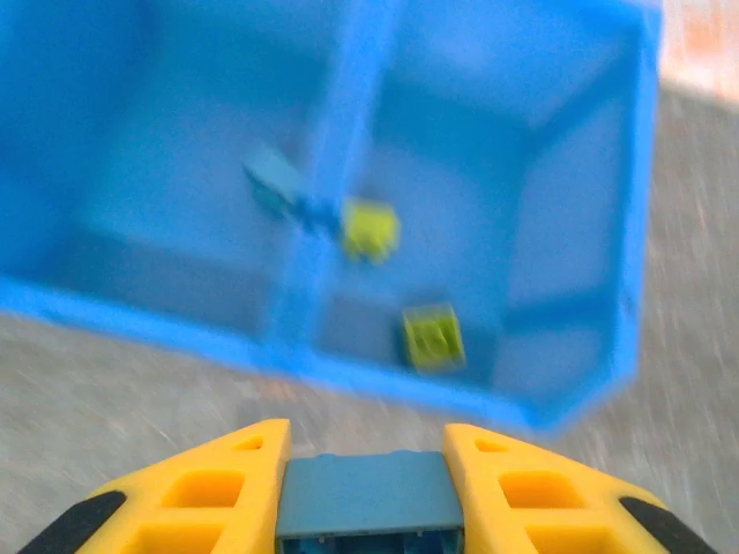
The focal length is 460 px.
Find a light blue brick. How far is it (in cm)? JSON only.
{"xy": [370, 494], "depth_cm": 7.1}
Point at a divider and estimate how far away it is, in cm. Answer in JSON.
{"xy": [335, 139], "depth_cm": 19.6}
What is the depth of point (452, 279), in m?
0.31
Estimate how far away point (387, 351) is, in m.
0.29
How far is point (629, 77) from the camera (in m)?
0.24
